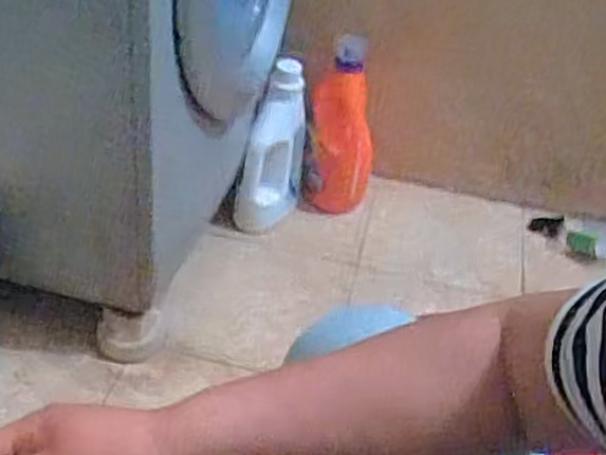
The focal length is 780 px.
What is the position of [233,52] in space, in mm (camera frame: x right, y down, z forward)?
(-105, -262, 1164)

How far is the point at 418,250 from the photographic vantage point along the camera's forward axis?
4.818 ft

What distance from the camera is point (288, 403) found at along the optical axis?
0.473 meters

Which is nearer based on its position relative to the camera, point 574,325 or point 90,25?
point 574,325

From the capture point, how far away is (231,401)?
1.528 feet

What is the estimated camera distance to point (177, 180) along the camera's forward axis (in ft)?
4.363

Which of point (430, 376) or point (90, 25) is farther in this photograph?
point (90, 25)

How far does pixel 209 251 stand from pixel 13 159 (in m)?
0.371

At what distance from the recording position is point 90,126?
3.566 feet

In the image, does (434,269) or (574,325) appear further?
(434,269)

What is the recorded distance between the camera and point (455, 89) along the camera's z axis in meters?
1.491

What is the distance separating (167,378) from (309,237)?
41.3 centimetres

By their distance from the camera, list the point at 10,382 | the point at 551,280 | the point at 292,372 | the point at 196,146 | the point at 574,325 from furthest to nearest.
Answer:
1. the point at 551,280
2. the point at 196,146
3. the point at 10,382
4. the point at 292,372
5. the point at 574,325

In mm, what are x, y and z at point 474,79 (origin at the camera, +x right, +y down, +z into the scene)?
(324, -279, 1472)

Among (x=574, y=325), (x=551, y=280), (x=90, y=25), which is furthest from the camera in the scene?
(x=551, y=280)

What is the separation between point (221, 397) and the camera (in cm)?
46.5

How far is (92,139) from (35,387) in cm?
36.5

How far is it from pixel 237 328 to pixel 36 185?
0.381 m

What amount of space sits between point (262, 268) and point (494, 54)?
1.875 ft

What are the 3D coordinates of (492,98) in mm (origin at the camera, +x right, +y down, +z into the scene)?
(363, -246, 1493)

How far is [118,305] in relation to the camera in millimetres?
1148

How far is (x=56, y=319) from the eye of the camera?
3.814 feet

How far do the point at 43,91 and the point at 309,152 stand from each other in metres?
0.526
